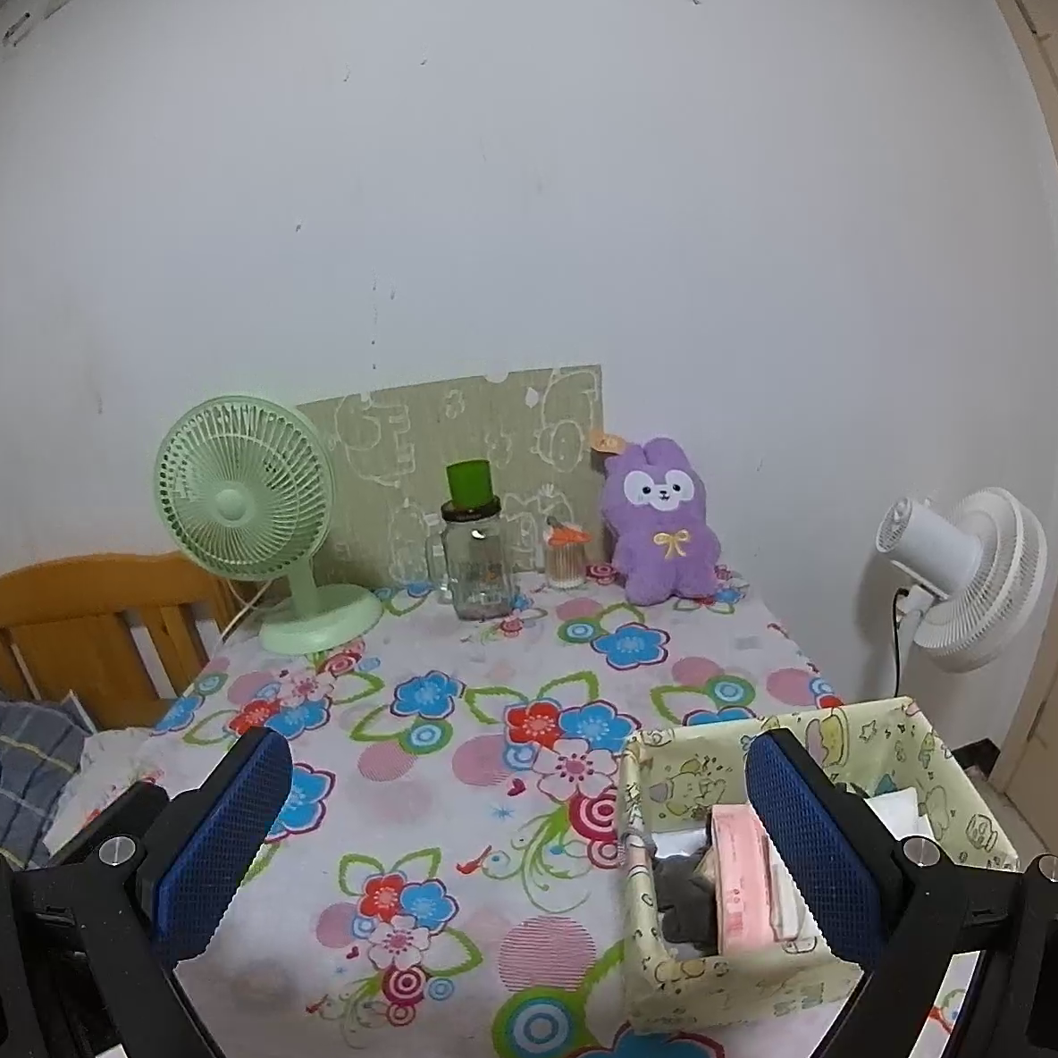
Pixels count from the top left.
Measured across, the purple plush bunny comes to 0.118m.
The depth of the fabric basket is 0.290m.
